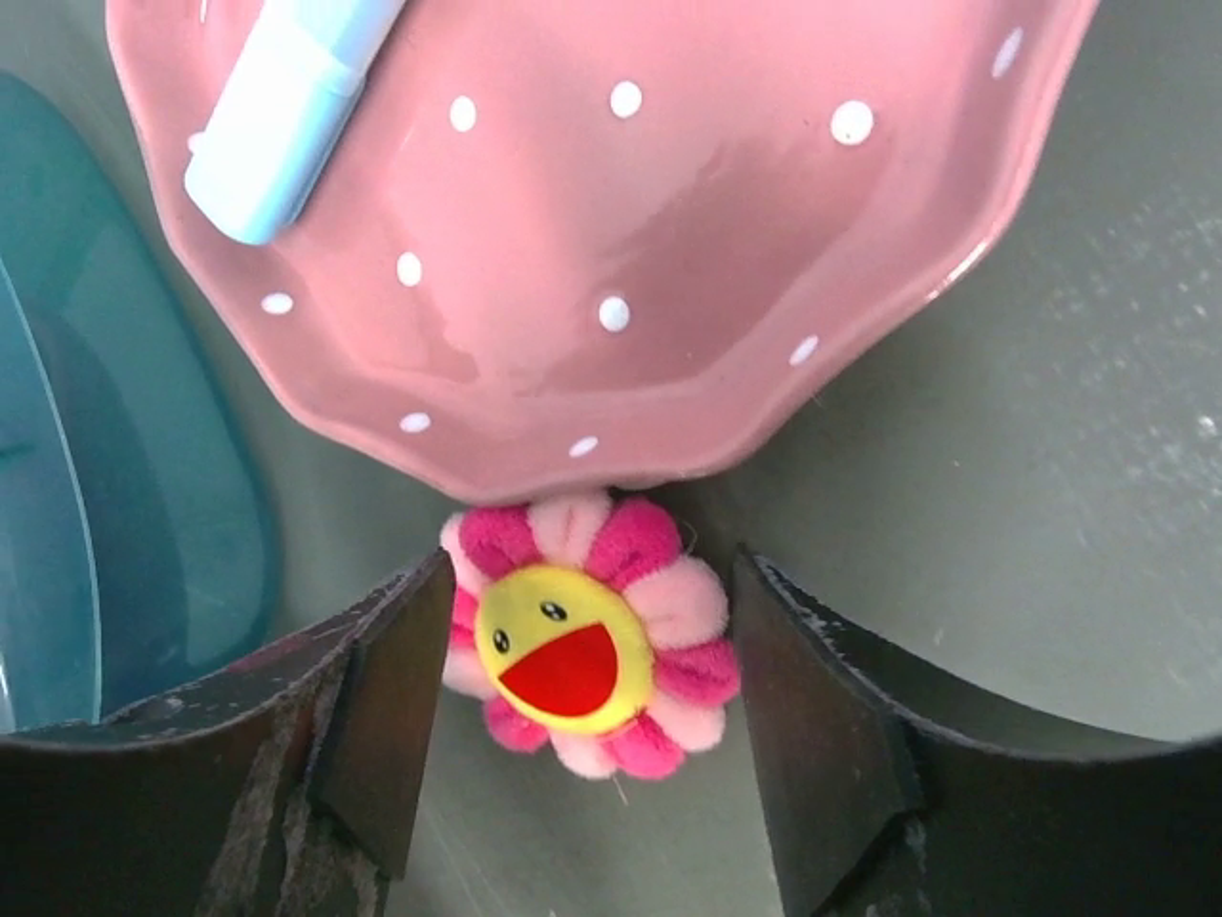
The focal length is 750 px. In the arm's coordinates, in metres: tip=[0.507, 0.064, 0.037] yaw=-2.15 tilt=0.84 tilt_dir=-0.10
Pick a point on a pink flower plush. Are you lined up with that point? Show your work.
Pink flower plush: at (581, 660)
Going straight down, the gripper lands at: (592, 566)
Error right in the picture ~ -0.002 m
Error up in the picture ~ -0.019 m
Picture right, in the arm's axes = (cos(yaw), sin(yaw)) = (cos(-2.15), sin(-2.15)) = (-0.547, -0.837)
Picture up, in the arm's axes = (-sin(yaw), cos(yaw)) = (0.837, -0.547)
Move = error right * picture right + error up * picture up = -0.002 * (-0.547, -0.837) + (-0.019) * (0.837, -0.547) = (-0.015, 0.012) m
New position = tip + move = (0.507, 0.064) + (-0.015, 0.012) = (0.492, 0.076) m
Distance to move = sqrt((-0.015)**2 + 0.012**2) = 0.019 m
Lined up (within 0.02 m)? 0.019 < 0.02, so yes
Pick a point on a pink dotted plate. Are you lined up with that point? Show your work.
Pink dotted plate: at (611, 209)
Going straight down, the gripper lands at: (592, 566)
Error right in the picture ~ 0.003 m
Error up in the picture ~ 0.069 m
Picture right, in the arm's axes = (cos(yaw), sin(yaw)) = (cos(-2.15), sin(-2.15)) = (-0.547, -0.837)
Picture up, in the arm's axes = (-sin(yaw), cos(yaw)) = (0.837, -0.547)
Move = error right * picture right + error up * picture up = 0.003 * (-0.547, -0.837) + 0.069 * (0.837, -0.547) = (0.056, -0.040) m
New position = tip + move = (0.507, 0.064) + (0.056, -0.040) = (0.563, 0.024) m
Distance to move = sqrt(0.056**2 + (-0.040)**2) = 0.069 m
Lined up (within 0.02 m)? 0.069 >= 0.02, so no
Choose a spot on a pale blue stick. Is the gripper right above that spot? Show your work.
Pale blue stick: at (287, 96)
Going straight down, the gripper lands at: (592, 566)
Error right in the picture ~ -0.061 m
Error up in the picture ~ 0.093 m
Picture right, in the arm's axes = (cos(yaw), sin(yaw)) = (cos(-2.15), sin(-2.15)) = (-0.547, -0.837)
Picture up, in the arm's axes = (-sin(yaw), cos(yaw)) = (0.837, -0.547)
Move = error right * picture right + error up * picture up = -0.061 * (-0.547, -0.837) + 0.093 * (0.837, -0.547) = (0.111, 0.000) m
New position = tip + move = (0.507, 0.064) + (0.111, 0.000) = (0.618, 0.064) m
Distance to move = sqrt(0.111**2 + 0.000**2) = 0.111 m
Lined up (within 0.02 m)? 0.111 >= 0.02, so no
